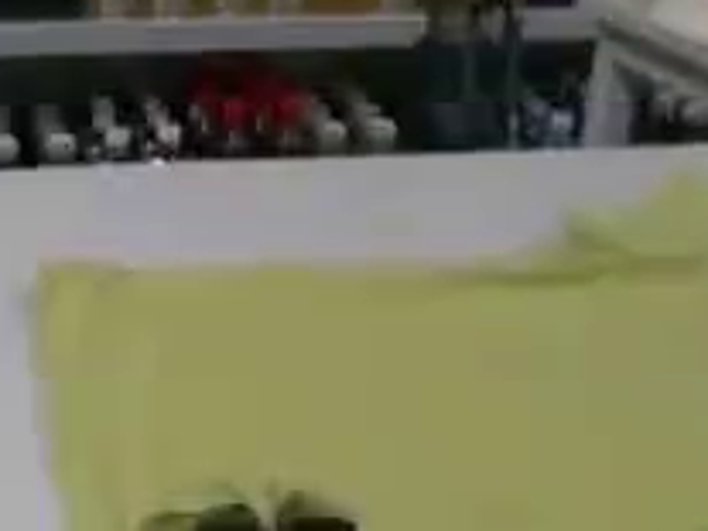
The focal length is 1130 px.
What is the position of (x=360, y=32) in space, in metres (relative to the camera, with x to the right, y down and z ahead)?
(0.005, -0.295, 1.444)

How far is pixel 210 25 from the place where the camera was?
1.367m

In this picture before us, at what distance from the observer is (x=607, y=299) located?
22.14 inches

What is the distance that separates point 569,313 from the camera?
545 millimetres

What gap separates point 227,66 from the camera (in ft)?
5.203

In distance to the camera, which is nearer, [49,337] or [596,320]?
[49,337]

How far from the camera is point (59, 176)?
2.171 ft

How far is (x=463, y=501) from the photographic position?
403mm

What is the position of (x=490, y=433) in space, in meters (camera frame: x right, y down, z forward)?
(0.051, 0.065, 0.447)

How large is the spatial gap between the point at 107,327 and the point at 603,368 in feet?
0.710

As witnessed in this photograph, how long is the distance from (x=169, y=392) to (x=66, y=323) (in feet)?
0.239

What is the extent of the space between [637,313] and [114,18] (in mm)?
954

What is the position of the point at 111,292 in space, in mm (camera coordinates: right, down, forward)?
(-115, 13, 525)

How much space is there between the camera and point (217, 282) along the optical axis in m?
0.541

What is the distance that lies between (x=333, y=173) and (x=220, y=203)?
0.088m

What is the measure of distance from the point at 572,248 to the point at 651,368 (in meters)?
0.129

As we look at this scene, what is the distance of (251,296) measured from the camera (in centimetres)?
53.4

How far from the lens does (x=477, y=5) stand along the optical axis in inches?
55.04

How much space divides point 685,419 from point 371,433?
0.413 feet
